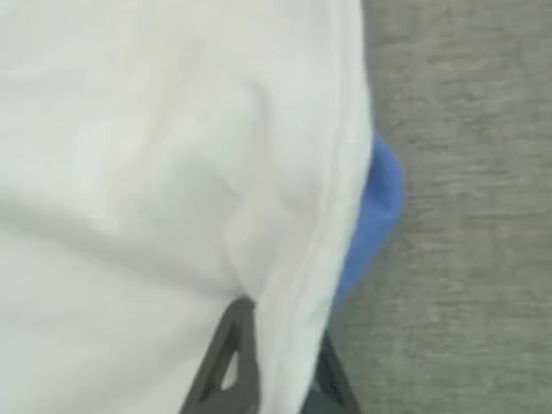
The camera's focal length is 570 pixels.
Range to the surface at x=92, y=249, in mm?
approximately 120 millimeters
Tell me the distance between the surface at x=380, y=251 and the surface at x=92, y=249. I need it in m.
approximately 0.061 meters
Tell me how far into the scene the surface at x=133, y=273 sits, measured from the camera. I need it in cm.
approximately 11.8 centimeters
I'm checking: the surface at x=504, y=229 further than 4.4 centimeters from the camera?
yes
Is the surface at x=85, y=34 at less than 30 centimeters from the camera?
yes
